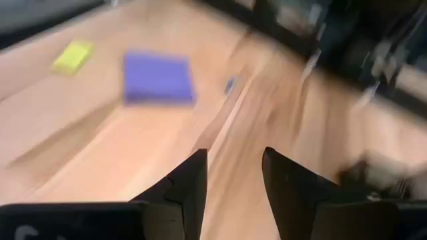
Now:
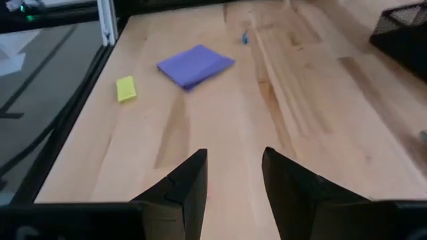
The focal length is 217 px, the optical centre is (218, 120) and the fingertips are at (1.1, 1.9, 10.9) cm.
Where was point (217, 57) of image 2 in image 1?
[186, 86]
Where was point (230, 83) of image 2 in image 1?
[171, 124]
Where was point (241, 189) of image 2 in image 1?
out of view
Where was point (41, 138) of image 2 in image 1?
out of view
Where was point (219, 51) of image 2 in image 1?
[196, 80]
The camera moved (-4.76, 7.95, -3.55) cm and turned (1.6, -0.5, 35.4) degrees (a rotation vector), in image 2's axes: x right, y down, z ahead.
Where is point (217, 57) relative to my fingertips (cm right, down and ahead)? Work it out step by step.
Same point in image 1: (186, 86)
Lens distortion: small
Without the rotation = (186, 86) rotated by (-1.6, 0.5, -35.4) degrees = (176, 116)
Parallax in y = 116 - 57 = 59 px
Pixels from centre = 116 - 120 = -4 px
Depth = (focal length * move down - pixels from centre * move ahead) / parallax = (217 * 7.95 - (-4) * (-3.55)) / 59 = (1725.15 - 14.2) / 59 = 1710.95 / 59 = 29.0 cm
Right of the camera = (x - centre x) * depth / focal length = (217 - 218) * 29.0 / 217 = -0.1 cm
Down from the camera = (y - centre y) * depth / focal length = (57 - 120) * 29.0 / 217 = -8.4 cm
Offset = (right, down, depth) - fingertips = (-0.1, -8.4, 29.0) - (1.1, 1.9, 10.9) = (-1.2, -10.3, 18.1) cm
Between the fingers? no
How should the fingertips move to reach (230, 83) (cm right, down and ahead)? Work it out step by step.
Same point in image 1: (171, 124)
Lens distortion: small
Without the rotation = (171, 124) rotated by (-1.6, 0.5, -35.4) degrees = (186, 156)
Parallax in y = 156 - 83 = 73 px
Pixels from centre = 156 - 120 = 36 px
Depth = (focal length * move down - pixels from centre * move ahead) / parallax = (217 * 7.95 - 36 * (-3.55)) / 73 = (1725.15 - (-127.8)) / 73 = 1852.95 / 73 = 25.4 cm
Right of the camera = (x - centre x) * depth / focal length = (230 - 218) * 25.4 / 217 = 1.4 cm
Down from the camera = (y - centre y) * depth / focal length = (83 - 120) * 25.4 / 217 = -4.3 cm
Offset = (right, down, depth) - fingertips = (1.4, -4.3, 25.4) - (1.1, 1.9, 10.9) = (0.3, -6.2, 14.5) cm
Between the fingers? no
